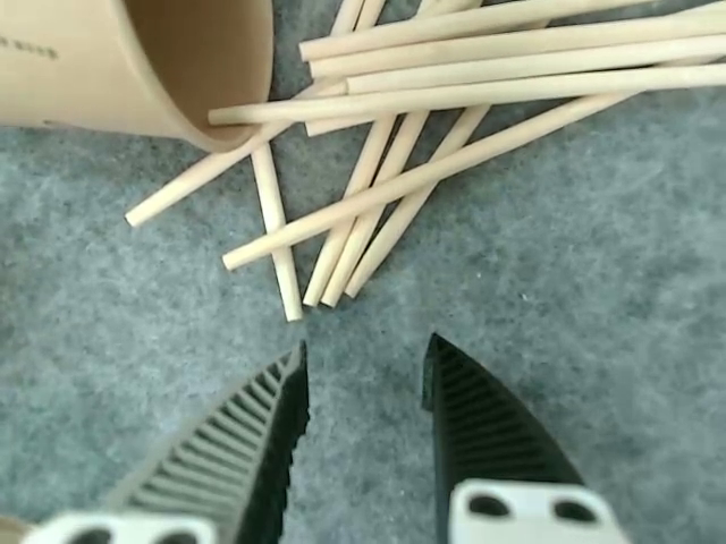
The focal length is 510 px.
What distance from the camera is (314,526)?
0.127 m

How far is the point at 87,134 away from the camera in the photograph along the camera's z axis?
0.128 meters

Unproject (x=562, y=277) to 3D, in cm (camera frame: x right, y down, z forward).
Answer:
(4.9, 0.3, 12.0)

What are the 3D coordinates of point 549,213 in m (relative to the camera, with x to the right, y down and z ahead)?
(0.045, -0.012, 0.120)

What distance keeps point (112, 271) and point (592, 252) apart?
115mm

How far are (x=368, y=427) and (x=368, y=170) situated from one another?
0.202 ft

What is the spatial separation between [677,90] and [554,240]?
43 millimetres

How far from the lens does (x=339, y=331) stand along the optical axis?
0.124 meters

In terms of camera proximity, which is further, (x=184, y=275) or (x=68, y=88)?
(x=184, y=275)

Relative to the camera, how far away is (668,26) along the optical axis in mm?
106

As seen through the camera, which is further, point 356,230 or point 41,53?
point 356,230

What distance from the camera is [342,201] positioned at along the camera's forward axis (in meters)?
0.117

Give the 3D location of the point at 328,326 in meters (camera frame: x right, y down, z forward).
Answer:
(-0.006, 0.015, 0.124)

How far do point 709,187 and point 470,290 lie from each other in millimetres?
58

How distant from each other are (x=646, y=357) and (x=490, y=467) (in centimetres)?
6.6

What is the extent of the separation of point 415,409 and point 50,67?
0.335 feet

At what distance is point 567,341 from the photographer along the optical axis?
4.77 inches

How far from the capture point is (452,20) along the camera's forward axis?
108 millimetres

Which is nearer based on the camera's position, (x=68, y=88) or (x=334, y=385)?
(x=68, y=88)

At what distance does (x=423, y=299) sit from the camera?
0.122 metres

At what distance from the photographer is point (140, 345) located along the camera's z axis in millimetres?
127
